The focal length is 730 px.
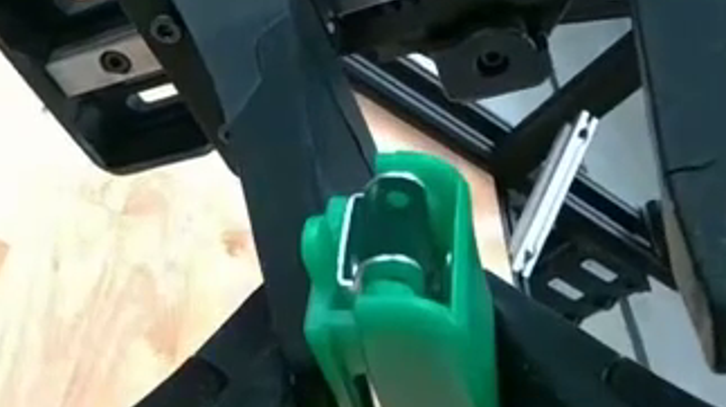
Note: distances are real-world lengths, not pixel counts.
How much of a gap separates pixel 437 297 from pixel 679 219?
4.2 cm

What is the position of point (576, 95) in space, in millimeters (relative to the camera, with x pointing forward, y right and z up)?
(646, 185, 95)

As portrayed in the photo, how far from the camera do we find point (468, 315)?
78mm

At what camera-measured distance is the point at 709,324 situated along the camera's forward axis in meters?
0.10

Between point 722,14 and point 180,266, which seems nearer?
point 722,14

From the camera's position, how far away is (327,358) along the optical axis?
0.258 ft

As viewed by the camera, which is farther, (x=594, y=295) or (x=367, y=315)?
(x=594, y=295)

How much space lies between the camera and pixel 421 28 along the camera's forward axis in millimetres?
136

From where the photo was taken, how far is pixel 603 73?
629mm

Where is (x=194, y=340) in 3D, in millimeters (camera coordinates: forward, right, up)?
(374, -87, -70)

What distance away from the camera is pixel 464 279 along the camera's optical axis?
78 millimetres

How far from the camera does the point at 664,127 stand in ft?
0.32

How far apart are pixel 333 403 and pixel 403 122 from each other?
58.1cm

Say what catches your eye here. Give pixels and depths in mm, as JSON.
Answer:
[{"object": "green stapler", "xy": [401, 324], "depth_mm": 73}]

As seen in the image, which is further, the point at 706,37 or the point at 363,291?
the point at 706,37

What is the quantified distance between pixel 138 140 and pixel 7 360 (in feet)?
0.61

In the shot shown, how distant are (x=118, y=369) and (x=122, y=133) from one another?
0.20 metres

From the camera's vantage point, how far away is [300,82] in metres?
0.10
